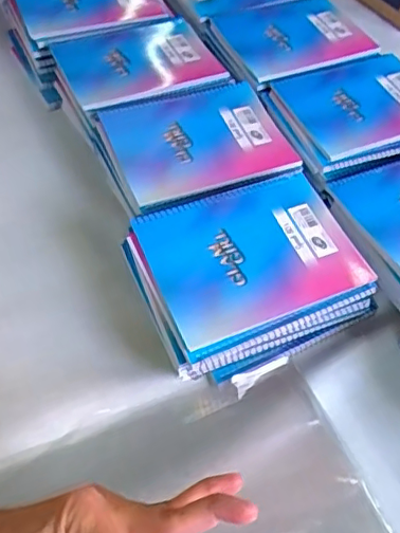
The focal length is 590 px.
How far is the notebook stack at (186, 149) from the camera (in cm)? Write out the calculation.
Opposite edges: (108, 167), (272, 119)
Physical span ≈ 20.5 cm
Span in the image = √((272 - 108)² + (167 - 119)²) = 171 px
Distance = focal length · physical span / span in the image = 590 · 20.5 / 171 = 70.7 cm
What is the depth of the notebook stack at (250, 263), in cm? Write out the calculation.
Opposite edges: (149, 307), (344, 232)
Physical span ≈ 21.0 cm
Span in the image = √((344 - 149)² + (307 - 232)²) = 209 px
Distance = focal length · physical span / span in the image = 590 · 21.0 / 209 = 59.3 cm
